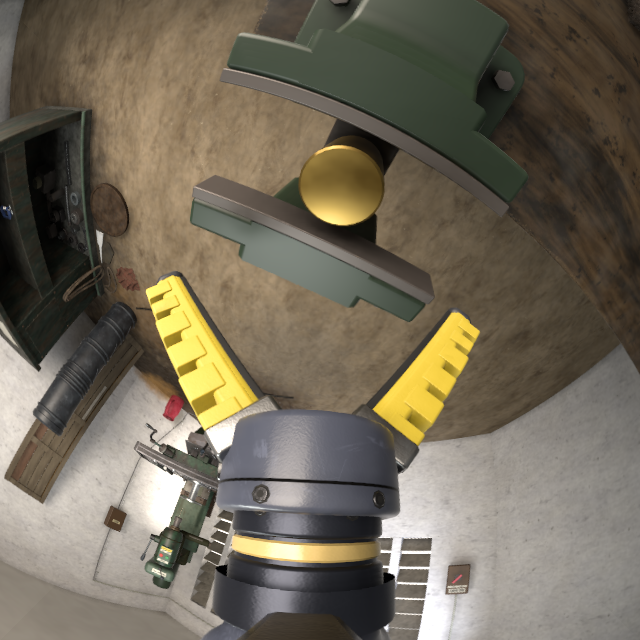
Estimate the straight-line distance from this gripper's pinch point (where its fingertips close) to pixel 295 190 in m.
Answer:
0.10

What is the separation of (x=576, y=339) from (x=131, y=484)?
13.523 ft

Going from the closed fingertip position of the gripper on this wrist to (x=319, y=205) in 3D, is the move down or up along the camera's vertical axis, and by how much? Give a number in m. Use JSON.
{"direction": "up", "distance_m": 0.047}

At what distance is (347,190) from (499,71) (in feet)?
0.55

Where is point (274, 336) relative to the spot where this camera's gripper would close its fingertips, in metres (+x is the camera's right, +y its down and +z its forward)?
(-0.288, 0.111, 1.622)

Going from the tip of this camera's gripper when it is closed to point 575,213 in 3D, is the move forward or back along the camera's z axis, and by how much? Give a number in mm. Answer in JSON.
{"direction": "forward", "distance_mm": 56}

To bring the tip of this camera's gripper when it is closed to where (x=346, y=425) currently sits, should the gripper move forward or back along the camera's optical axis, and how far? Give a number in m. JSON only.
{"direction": "back", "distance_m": 0.063}

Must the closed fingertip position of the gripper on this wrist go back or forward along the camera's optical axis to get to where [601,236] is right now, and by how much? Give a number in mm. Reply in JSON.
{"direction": "forward", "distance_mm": 57}

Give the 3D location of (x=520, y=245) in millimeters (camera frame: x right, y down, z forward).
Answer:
(918, -341, 1010)

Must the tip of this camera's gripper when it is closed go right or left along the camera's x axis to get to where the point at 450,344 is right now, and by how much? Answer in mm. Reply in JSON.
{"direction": "right", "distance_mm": 52}

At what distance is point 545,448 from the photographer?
1.50m

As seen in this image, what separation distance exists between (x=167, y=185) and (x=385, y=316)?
4.391 feet

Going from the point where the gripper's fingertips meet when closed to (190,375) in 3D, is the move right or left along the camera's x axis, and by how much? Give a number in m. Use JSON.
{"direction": "left", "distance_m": 0.038}

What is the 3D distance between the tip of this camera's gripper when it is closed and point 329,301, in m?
1.35

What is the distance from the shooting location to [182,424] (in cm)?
300.0

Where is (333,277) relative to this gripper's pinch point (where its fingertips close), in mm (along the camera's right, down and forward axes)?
(8, -16, 25)

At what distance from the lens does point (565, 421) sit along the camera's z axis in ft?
4.68

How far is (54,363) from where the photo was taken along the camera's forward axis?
1.74 meters

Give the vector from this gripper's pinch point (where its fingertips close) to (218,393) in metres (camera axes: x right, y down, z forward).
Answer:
(-0.028, 0.028, -0.048)

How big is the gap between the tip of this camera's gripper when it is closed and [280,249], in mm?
41
